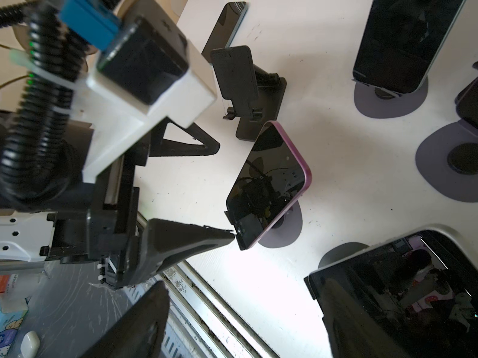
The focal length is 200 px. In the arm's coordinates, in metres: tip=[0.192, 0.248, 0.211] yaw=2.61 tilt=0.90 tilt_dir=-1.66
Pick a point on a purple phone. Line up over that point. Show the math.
Purple phone: pixel (273, 179)
Going straight down, the gripper lands at: (318, 265)
Offset right in the picture ~ -0.014 m
Offset up in the picture ~ 0.079 m
Picture right, in the arm's axes = (cos(yaw), sin(yaw)) = (cos(2.61), sin(2.61)) = (-0.862, 0.507)
Picture up, in the arm's axes = (-sin(yaw), cos(yaw)) = (-0.507, -0.862)
Move = offset right * picture right + offset up * picture up = -0.014 * (-0.862, 0.507) + 0.079 * (-0.507, -0.862) = (-0.028, -0.075) m
Target = tip + move = (0.192, 0.248) + (-0.028, -0.075) = (0.164, 0.173) m
Distance to move = sqrt((-0.028)**2 + (-0.075)**2) = 0.080 m
Lined up before the move (within 0.02 m)? 0.080 >= 0.02, so no
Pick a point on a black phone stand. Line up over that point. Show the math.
Black phone stand: pixel (251, 87)
Going straight down, the gripper lands at: (318, 265)
Offset right in the picture ~ -0.053 m
Offset up in the picture ~ 0.220 m
Picture right, in the arm's axes = (cos(yaw), sin(yaw)) = (cos(2.61), sin(2.61)) = (-0.862, 0.507)
Picture up, in the arm's axes = (-sin(yaw), cos(yaw)) = (-0.507, -0.862)
Move = offset right * picture right + offset up * picture up = -0.053 * (-0.862, 0.507) + 0.220 * (-0.507, -0.862) = (-0.066, -0.217) m
Target = tip + move = (0.192, 0.248) + (-0.066, -0.217) = (0.126, 0.031) m
Distance to move = sqrt((-0.066)**2 + (-0.217)**2) = 0.227 m
Lined up before the move (within 0.02 m)? 0.227 >= 0.02, so no
